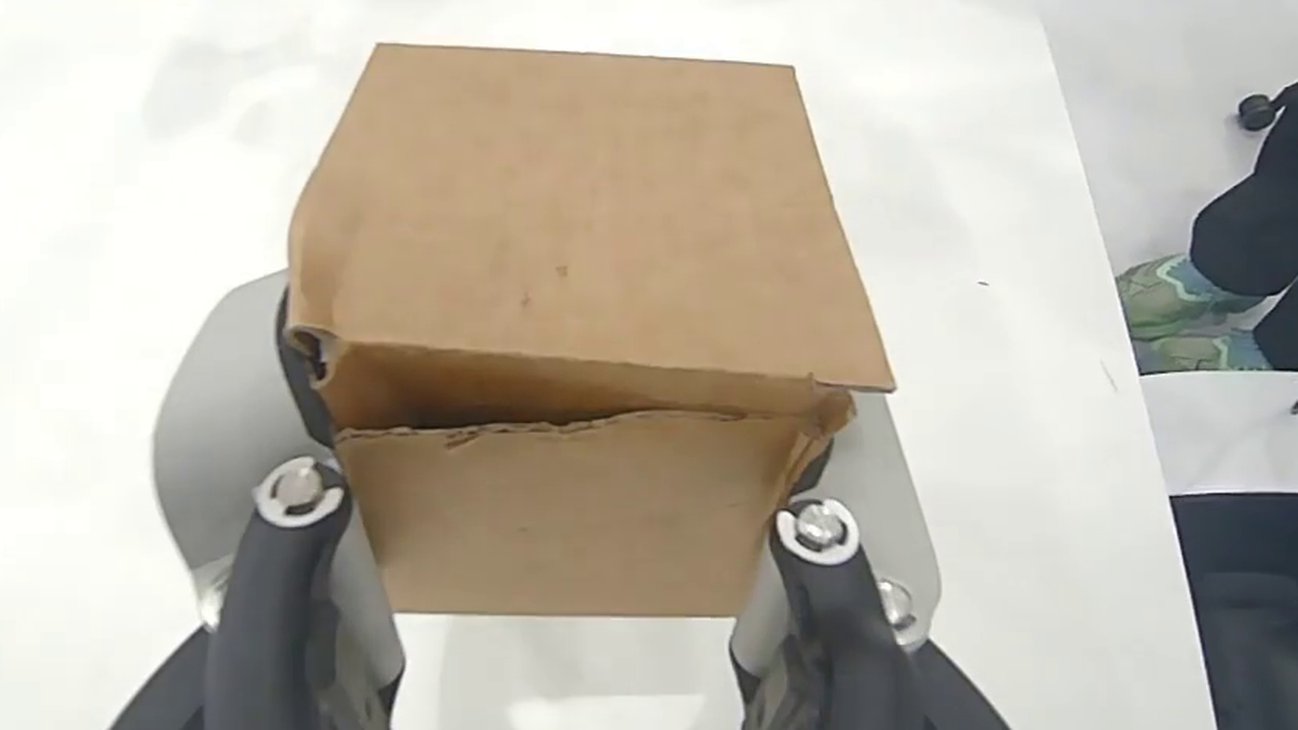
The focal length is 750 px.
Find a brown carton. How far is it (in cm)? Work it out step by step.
Location: (576, 292)
Endpoints: (292, 326), (878, 337)
Size in pixels = sqrt((878 - 292)**2 + (337 - 326)**2) = 586 px
Actual size ~ 7.6 cm
Depth = focal length * actual size / size in pixels = 750 * 7.6 / 586 = 9.7 cm
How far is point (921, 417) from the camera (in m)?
0.261
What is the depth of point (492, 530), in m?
0.112
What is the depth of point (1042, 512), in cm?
24.1
